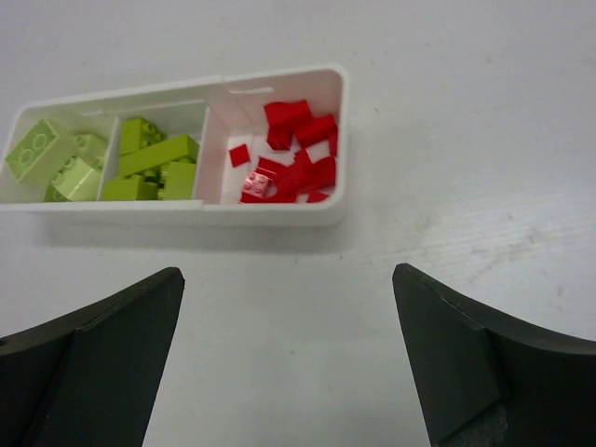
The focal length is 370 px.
forward gap from the fingertips along the gripper's pointing direction to the tiny red brick at x=238, y=154 (cm)	15.7
the tiny red brick at x=238, y=154 L-R distance from jaws (cm; count right as positive)	-4.4
